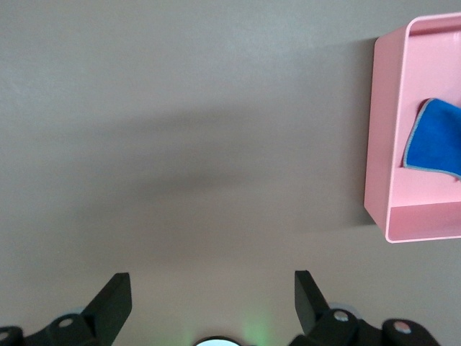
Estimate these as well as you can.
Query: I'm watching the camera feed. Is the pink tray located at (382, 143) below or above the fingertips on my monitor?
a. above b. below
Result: a
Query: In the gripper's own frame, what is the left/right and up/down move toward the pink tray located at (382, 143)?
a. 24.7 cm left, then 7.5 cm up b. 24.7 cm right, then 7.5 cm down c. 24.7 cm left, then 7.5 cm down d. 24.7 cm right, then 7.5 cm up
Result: d
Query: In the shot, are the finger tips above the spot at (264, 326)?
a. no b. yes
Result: b
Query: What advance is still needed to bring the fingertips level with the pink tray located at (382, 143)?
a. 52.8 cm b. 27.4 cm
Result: b
